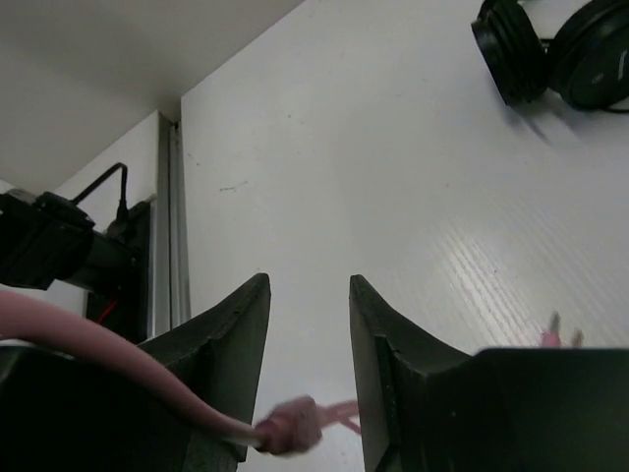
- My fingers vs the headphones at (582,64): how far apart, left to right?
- Right by 15.9 cm.
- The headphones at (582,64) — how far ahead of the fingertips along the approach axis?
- About 14.3 cm.
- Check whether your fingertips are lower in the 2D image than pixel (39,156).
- Yes.
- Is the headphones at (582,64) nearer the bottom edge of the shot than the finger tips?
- No.
